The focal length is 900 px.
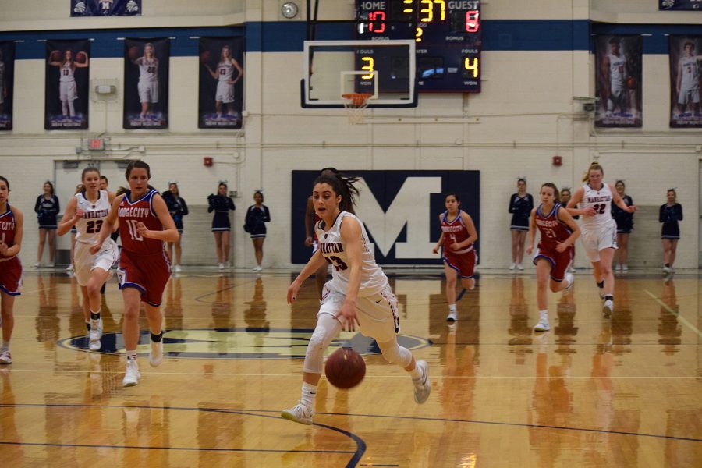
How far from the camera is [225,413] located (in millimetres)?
6234

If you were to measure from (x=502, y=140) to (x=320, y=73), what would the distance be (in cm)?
526

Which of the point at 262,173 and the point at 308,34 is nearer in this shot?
the point at 308,34

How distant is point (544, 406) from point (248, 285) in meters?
11.2

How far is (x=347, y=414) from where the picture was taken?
6.20m

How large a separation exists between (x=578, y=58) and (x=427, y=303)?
32.7 feet

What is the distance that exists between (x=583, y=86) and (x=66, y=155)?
12.8 metres

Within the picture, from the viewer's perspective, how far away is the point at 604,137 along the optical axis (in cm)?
2142

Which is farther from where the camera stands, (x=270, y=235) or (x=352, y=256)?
(x=270, y=235)

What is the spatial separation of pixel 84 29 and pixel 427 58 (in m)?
8.64

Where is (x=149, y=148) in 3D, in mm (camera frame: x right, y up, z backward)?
(-4994, 2115, -22172)

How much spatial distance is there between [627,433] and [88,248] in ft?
20.6

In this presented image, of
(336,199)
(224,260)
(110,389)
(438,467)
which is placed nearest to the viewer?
(438,467)

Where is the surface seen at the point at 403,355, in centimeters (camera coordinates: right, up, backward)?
(37, -84, -622)

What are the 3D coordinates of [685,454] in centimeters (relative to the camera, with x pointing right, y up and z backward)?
(190, -125, -509)

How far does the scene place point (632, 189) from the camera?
21406mm

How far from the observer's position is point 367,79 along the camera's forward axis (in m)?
18.8

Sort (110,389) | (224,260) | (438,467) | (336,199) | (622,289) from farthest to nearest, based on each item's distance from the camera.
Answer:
(224,260) > (622,289) > (110,389) > (336,199) > (438,467)

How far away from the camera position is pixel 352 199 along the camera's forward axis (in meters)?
6.15

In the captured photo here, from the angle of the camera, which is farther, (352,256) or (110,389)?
(110,389)

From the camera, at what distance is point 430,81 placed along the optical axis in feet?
68.5

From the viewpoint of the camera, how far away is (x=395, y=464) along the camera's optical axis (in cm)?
489

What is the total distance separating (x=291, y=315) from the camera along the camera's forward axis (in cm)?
1221
